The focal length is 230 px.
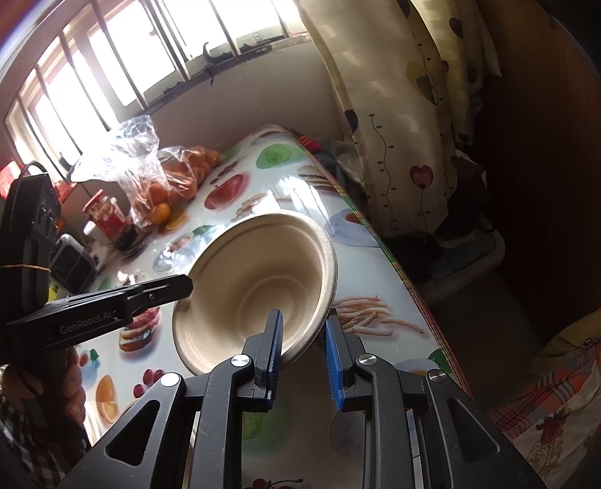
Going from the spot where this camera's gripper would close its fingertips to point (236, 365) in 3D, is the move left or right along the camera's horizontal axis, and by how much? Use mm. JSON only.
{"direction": "left", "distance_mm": 24}

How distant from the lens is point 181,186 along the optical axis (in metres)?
0.382

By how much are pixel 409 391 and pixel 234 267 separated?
0.167m

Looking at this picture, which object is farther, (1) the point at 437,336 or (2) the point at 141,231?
(2) the point at 141,231

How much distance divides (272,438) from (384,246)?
187 mm

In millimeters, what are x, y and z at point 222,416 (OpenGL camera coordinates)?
(-21, -44, -51)

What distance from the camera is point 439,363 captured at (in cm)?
12.5

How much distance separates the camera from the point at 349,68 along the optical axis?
0.271 meters

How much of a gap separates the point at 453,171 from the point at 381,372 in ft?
1.483

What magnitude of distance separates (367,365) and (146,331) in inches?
10.84

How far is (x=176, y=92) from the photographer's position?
1.384ft

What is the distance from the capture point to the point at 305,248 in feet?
0.550

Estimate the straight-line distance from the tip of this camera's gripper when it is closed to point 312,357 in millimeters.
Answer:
47

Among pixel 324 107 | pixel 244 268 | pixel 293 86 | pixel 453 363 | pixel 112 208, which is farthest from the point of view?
pixel 324 107

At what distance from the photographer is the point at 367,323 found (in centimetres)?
15.7

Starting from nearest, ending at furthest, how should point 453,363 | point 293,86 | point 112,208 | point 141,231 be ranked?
1. point 453,363
2. point 112,208
3. point 141,231
4. point 293,86

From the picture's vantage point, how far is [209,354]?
14.4 centimetres

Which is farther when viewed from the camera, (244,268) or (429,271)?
(429,271)

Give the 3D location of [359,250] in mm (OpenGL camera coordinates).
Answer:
(52, 6, -200)

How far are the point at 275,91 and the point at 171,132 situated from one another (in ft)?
0.950

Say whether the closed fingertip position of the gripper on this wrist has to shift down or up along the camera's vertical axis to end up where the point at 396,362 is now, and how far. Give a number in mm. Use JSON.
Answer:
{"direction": "down", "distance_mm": 34}

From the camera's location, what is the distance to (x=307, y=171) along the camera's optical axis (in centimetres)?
30.8

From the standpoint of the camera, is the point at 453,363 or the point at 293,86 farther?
the point at 293,86

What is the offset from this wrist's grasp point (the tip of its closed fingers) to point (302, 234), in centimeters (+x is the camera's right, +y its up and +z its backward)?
(0.1, 5.3, -3.5)

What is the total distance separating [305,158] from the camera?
34.6 cm

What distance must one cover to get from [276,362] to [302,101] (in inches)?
24.13

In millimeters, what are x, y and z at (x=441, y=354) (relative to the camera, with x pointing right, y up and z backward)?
(98, -68, -129)
